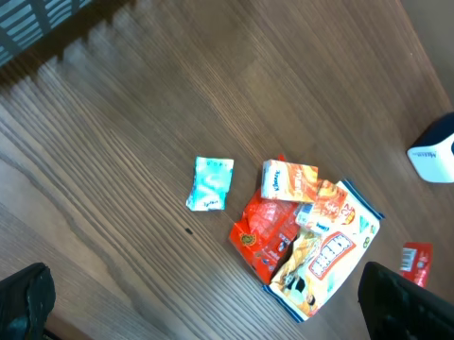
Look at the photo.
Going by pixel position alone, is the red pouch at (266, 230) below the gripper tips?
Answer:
No.
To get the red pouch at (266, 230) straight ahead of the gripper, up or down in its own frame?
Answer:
It's down.
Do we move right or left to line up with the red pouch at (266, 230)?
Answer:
Going by the photo, right.
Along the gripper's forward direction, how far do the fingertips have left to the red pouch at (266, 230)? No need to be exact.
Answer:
Close to 28 centimetres.
